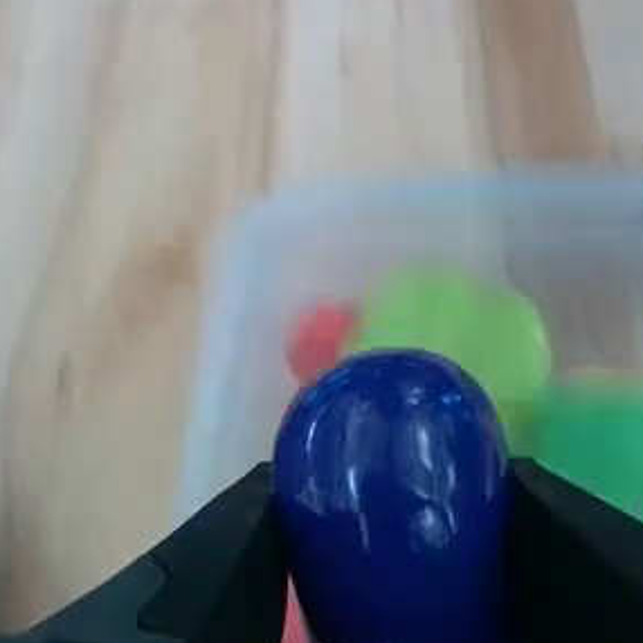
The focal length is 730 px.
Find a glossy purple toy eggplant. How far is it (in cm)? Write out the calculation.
Position in the image: (390, 457)
Endpoints: (293, 578), (503, 548)
Span in pixels = sqrt((503 - 293)^2 + (578 - 548)^2) = 212 px
Real span: about 2.6 cm
Depth = focal length * real span / span in pixels = 730 * 2.6 / 212 = 9.0 cm
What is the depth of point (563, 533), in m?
0.08
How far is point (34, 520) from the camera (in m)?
0.21
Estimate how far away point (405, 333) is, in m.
0.17
